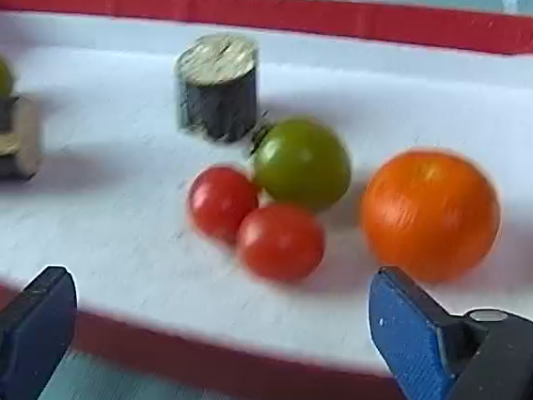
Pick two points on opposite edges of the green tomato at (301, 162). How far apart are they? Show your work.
Actual size ≈ 3.6 cm
Opposite edges: (251, 149), (351, 175)
Size in the image = √((351 - 251)² + (175 - 149)²) = 103 px
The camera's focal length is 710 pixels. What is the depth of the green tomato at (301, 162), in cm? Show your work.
Depth = focal length · actual size / size in the image = 710 · 3.6 / 103 = 24.8 cm
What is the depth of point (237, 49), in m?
0.291
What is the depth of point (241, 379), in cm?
17.6
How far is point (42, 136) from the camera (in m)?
0.310
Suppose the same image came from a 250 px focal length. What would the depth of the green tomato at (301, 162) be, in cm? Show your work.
Depth = focal length · actual size / size in the image = 250 · 3.6 / 103 = 8.7 cm
